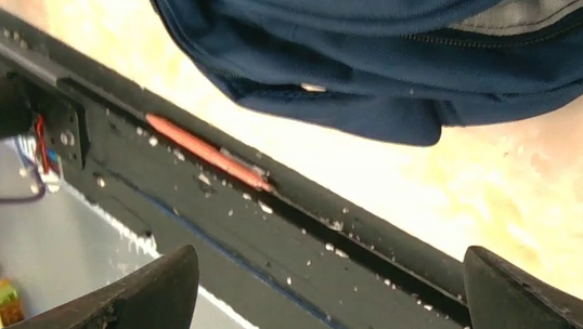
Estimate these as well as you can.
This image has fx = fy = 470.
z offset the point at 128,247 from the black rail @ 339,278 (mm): 180
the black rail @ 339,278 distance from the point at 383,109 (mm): 160
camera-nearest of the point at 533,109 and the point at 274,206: point at 533,109
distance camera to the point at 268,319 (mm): 381
